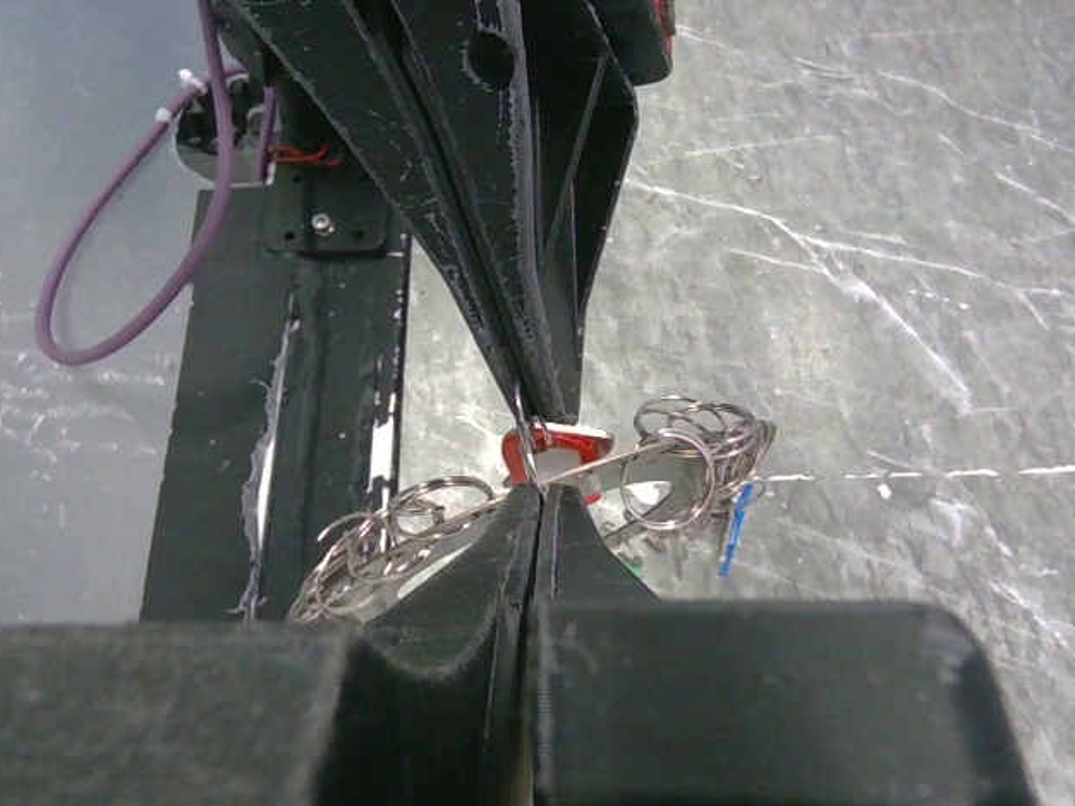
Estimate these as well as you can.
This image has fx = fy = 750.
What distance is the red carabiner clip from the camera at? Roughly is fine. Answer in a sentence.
The red carabiner clip lies at roughly 16 centimeters from the camera.
